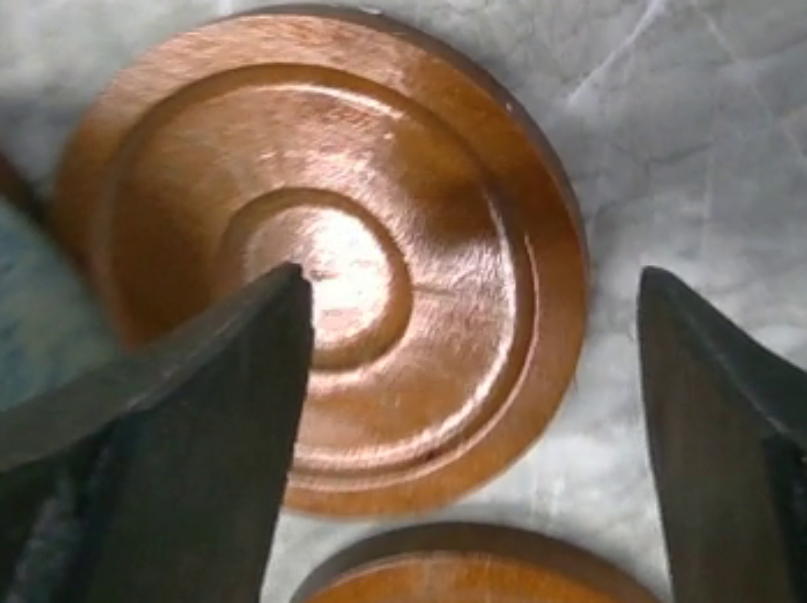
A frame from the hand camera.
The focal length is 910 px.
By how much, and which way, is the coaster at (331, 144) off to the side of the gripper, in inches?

left by 1.1 inches

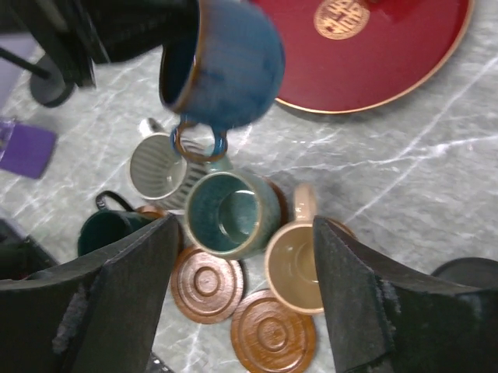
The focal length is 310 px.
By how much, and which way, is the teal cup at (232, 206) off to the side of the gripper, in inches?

left by 1.0 inches

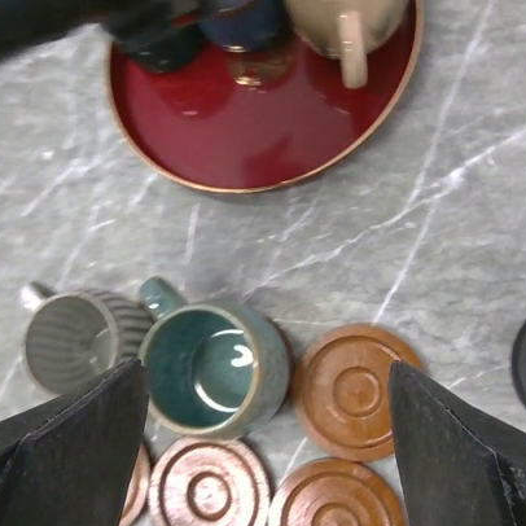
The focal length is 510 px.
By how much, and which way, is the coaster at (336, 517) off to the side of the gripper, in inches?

right by 1.8 inches

